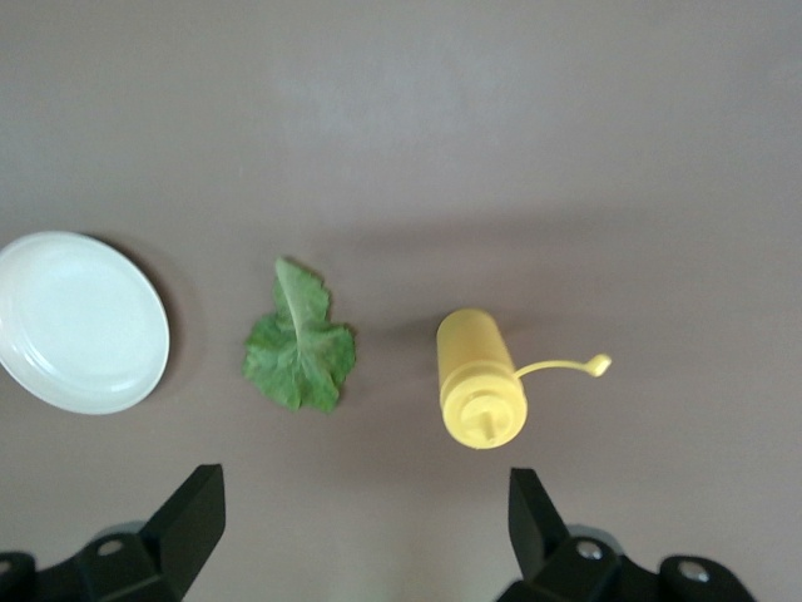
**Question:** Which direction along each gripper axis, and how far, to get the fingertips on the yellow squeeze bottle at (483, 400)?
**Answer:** right by 0.069 m, then down by 0.031 m, then forward by 0.179 m

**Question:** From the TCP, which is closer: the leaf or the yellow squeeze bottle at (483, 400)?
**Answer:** the yellow squeeze bottle

